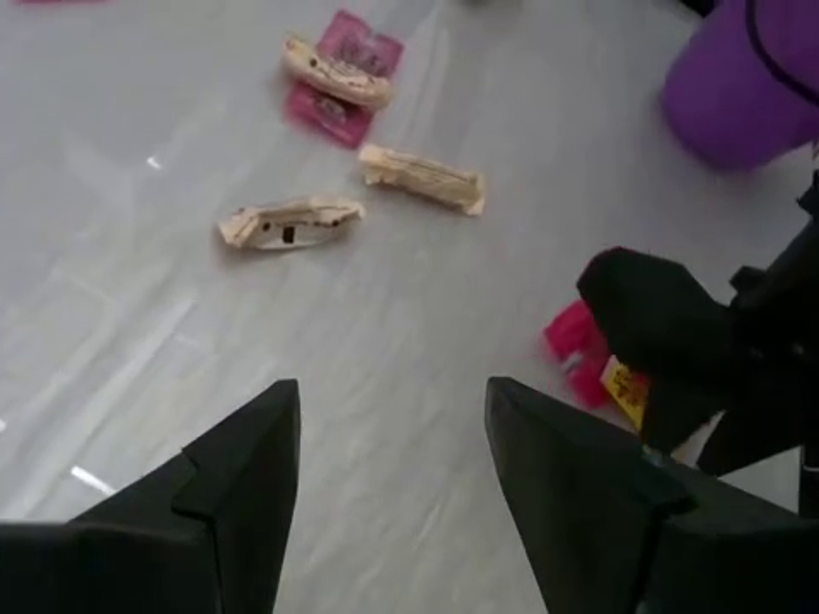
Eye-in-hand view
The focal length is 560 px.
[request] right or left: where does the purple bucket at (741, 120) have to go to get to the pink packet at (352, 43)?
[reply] left
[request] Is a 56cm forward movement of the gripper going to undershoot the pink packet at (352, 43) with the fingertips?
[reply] no
